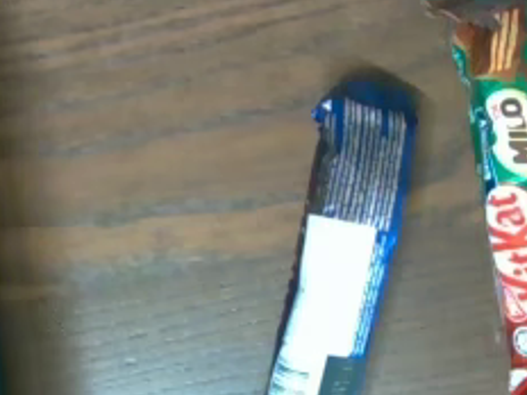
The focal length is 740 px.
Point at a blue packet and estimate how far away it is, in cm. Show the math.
Location: (366, 112)
Edges: (292, 284), (378, 305)
Size in pixels = √((378 − 292)² + (305 − 284)²) = 89 px
Actual size ≈ 2.8 cm
Depth = focal length × actual size ÷ size in pixels = 740 × 2.8 ÷ 89 = 23.3 cm
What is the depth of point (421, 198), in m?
0.250
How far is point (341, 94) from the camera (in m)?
0.238
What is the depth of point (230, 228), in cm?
25.6
